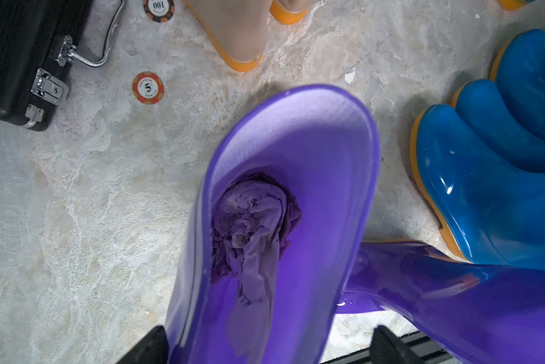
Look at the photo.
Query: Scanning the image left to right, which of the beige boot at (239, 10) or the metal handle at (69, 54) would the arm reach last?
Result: the beige boot
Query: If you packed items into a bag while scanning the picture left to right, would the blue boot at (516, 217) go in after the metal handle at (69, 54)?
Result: yes
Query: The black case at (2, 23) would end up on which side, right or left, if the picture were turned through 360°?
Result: left
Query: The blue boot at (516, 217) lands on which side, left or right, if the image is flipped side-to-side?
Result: left
